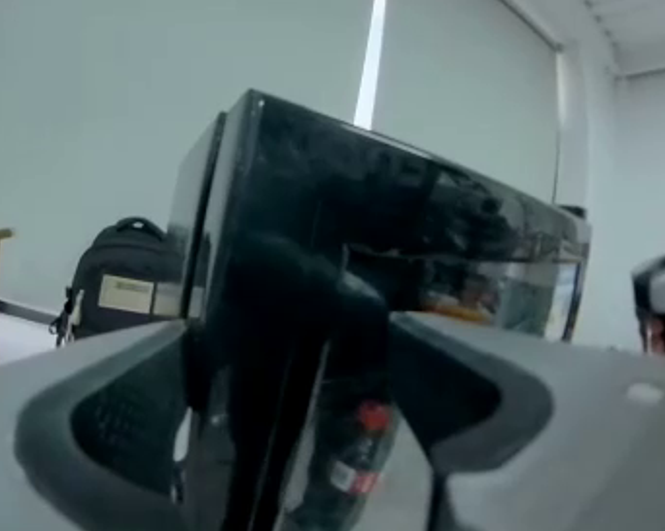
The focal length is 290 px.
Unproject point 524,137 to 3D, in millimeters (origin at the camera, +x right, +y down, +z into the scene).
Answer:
(1220, -707, 1590)

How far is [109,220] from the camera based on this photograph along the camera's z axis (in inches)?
29.49

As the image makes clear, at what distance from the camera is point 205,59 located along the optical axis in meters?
0.73

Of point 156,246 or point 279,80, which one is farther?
point 279,80

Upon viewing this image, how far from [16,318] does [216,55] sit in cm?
118.3

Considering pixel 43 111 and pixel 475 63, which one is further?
pixel 475 63

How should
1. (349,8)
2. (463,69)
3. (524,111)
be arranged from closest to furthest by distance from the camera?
(349,8), (463,69), (524,111)

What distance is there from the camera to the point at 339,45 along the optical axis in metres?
0.93

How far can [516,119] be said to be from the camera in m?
1.52

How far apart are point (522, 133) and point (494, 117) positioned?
0.31 meters

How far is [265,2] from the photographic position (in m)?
0.75

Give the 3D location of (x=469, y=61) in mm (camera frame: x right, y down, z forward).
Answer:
(771, -1001, 1252)

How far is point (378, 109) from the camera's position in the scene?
1.07 meters

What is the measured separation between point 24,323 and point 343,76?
4.925ft

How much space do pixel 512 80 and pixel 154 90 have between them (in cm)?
193.0

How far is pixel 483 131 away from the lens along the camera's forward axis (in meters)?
1.39

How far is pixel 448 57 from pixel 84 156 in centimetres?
161.5

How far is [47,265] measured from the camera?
2.264ft

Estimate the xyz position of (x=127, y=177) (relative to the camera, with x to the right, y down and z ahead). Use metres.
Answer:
(-0.628, -0.240, 0.734)

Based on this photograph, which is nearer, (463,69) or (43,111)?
(43,111)

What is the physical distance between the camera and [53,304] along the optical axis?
0.74 meters

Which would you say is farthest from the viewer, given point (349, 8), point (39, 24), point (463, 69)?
point (463, 69)

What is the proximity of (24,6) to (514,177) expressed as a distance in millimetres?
2434
